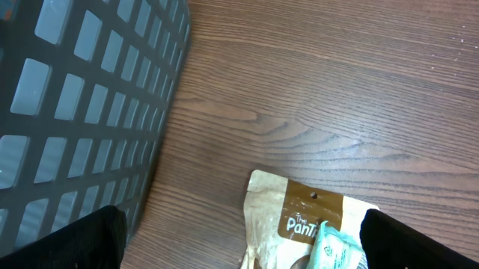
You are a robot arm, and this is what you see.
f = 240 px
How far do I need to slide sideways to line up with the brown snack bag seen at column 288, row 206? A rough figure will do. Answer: 54 millimetres to the right
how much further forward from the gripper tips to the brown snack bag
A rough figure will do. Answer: 138 millimetres
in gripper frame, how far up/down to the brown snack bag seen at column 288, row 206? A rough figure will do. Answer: 118 millimetres down
